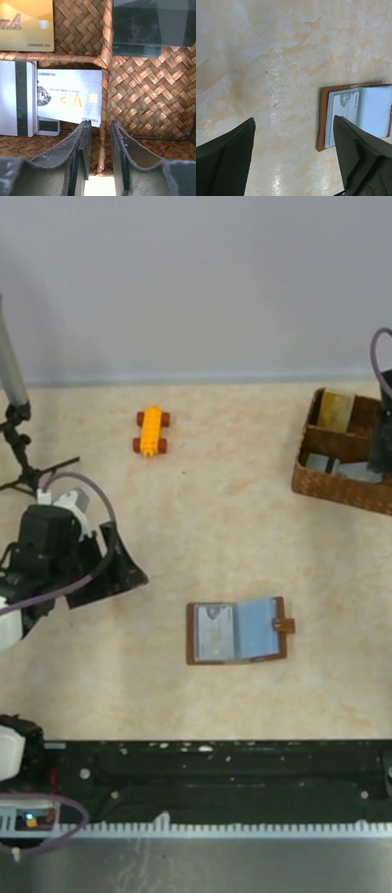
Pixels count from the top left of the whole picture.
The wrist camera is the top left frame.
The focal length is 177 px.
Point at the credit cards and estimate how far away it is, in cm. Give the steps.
Location: (70, 99)
Endpoints: (69, 121), (70, 69)
Apparent size = √((70 - 69)² + (121 - 69)²) = 52 px
Physical size ≈ 5.5 cm
Depth = focal length × physical size / apparent size = 177 × 5.5 / 52 = 18.7 cm
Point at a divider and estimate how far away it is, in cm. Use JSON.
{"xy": [106, 61], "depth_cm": 12.2}
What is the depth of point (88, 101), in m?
0.179
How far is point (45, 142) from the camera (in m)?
0.205
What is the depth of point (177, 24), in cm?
18.8
